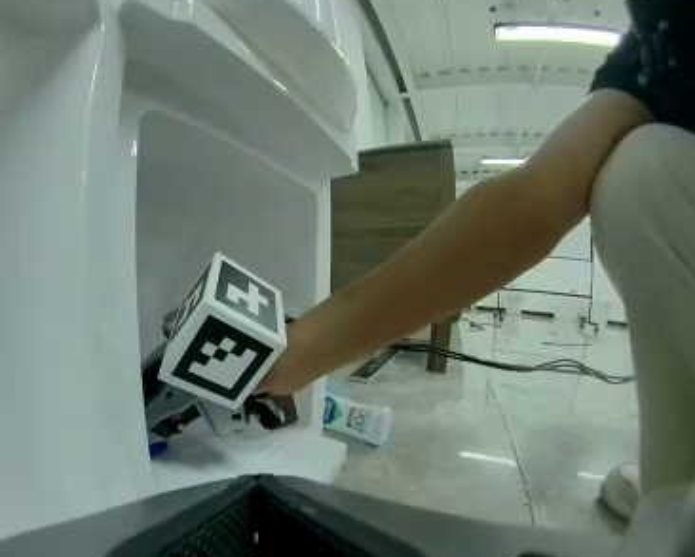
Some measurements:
Operator: How far off is the blue label at (x=357, y=421) from whoever took this picture in centimeters?
Robot: 43.7 cm.
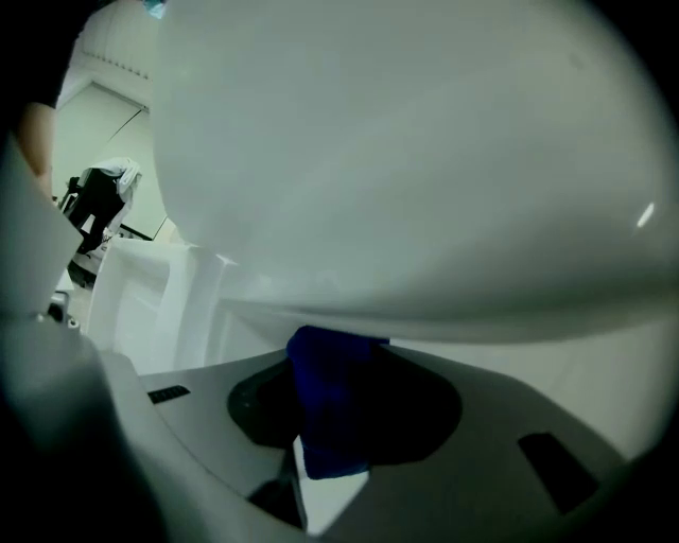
Operator: How far off is the surface at (x=278, y=345) from whoever took this picture in centimeters?
Robot: 9.6 cm.
